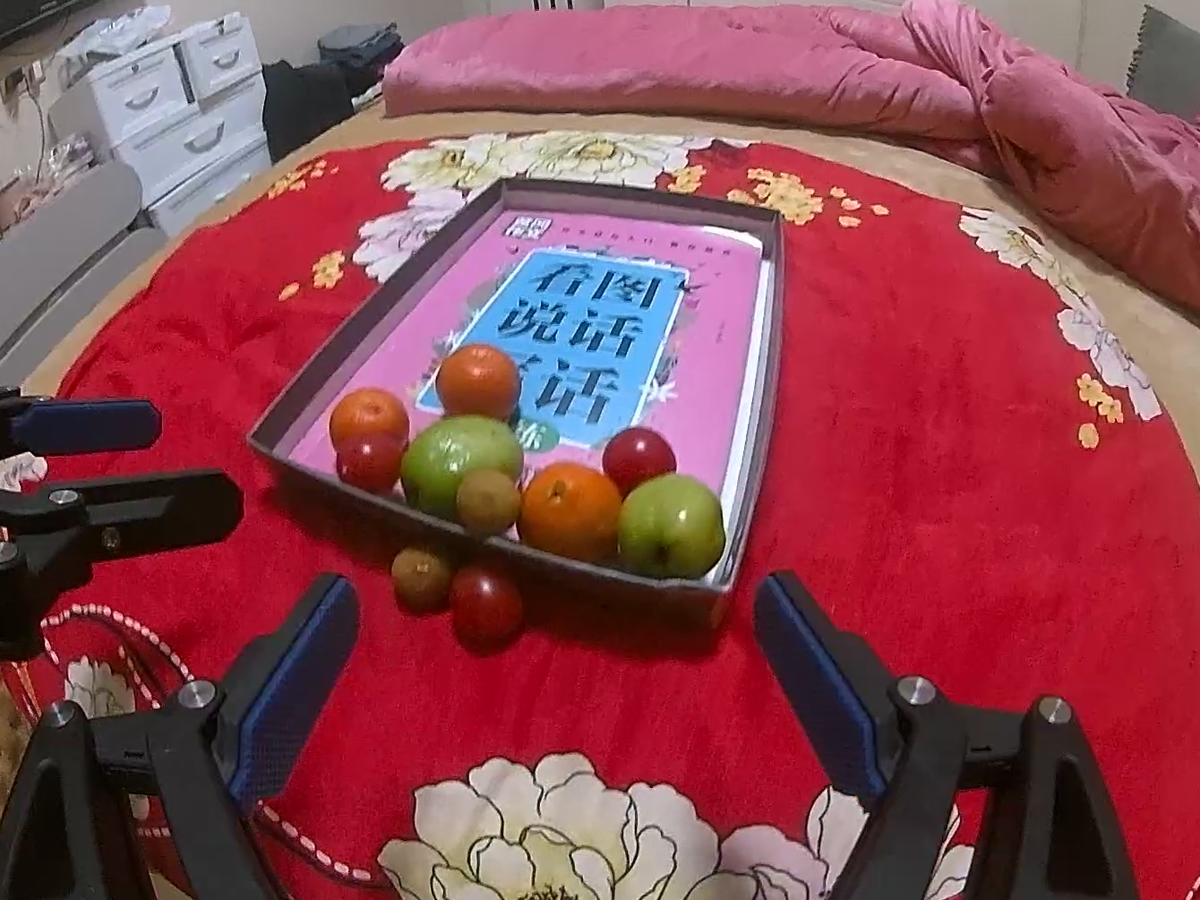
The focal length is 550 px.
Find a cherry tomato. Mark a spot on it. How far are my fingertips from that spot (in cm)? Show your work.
Where the fingertips would meet: pixel (565, 578), depth ≈ 12.9 cm
Cherry tomato: pixel (488, 611), depth ≈ 19.6 cm
Ahead = object depth − fingertip depth = 19.6 − 12.9 = 6.7 cm
Right of the fingertips ≈ -2.8 cm
Down from the fingertips ≈ 3.2 cm
Straight-line distance = √(ahead² + right² + down²) = √(6.7² + (-2.8)² + 3.2²) = 7.9 cm
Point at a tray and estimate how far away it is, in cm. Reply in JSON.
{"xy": [657, 295], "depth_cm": 34.3}
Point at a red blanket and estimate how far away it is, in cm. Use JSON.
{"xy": [981, 493], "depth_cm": 21.3}
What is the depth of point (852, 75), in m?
0.555
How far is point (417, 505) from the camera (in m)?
0.213
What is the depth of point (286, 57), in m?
1.661
